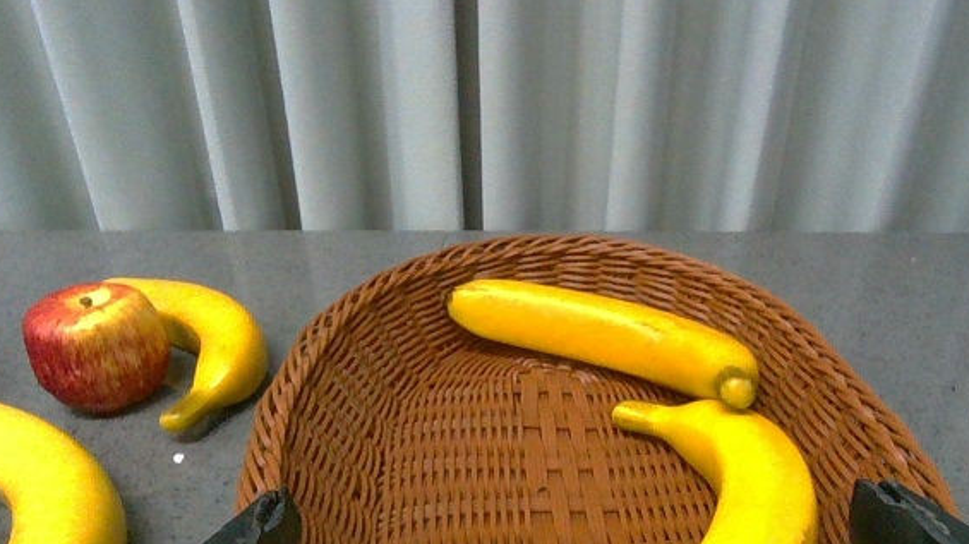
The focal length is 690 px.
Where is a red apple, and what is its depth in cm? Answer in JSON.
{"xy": [95, 335], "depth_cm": 36.5}
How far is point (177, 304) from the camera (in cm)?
43.4
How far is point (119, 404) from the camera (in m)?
0.385
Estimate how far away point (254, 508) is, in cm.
8.9
